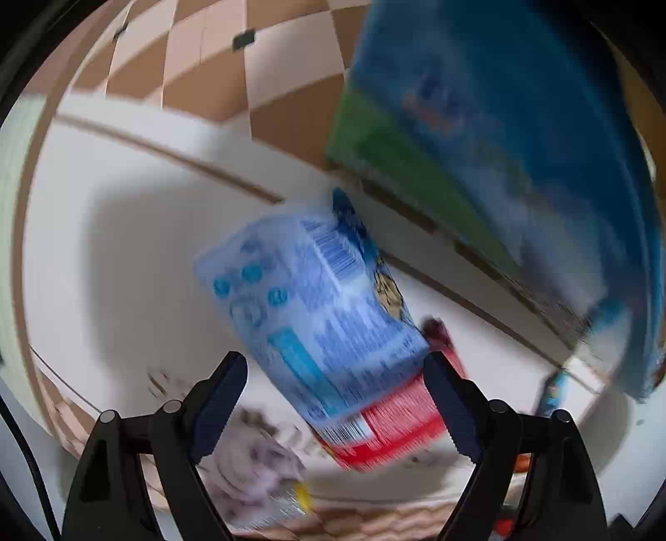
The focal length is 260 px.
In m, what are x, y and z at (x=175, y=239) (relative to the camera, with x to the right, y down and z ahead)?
(-0.069, -0.018, 0.094)

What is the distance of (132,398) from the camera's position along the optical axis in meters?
0.110

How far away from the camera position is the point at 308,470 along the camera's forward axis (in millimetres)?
139

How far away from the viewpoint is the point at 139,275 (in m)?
0.095

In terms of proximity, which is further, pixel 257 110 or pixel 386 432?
pixel 386 432

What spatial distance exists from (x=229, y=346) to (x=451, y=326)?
0.363 ft

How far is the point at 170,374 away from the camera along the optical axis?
10.9 centimetres

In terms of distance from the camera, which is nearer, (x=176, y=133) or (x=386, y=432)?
(x=176, y=133)

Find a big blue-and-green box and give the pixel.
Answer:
[479, 137]

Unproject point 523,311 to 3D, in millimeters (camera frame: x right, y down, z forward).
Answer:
(117, 18, 128)

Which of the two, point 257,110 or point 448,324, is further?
point 448,324

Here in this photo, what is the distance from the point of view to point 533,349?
0.456 ft

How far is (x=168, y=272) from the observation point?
97 millimetres

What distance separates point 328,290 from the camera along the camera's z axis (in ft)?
0.333

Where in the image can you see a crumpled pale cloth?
(254, 466)

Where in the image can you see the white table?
(104, 250)

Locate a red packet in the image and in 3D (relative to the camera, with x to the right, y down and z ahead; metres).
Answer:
(393, 420), at (0.030, 0.070, 0.115)

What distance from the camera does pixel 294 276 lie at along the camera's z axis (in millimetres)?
99

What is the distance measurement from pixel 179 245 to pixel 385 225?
0.089 metres

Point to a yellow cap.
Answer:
(300, 497)

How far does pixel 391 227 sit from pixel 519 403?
0.613ft

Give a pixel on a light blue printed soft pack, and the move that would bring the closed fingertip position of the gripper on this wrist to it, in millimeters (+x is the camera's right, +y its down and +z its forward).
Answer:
[308,300], offset (-10, -28, -30)

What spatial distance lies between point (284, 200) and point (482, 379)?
0.507ft
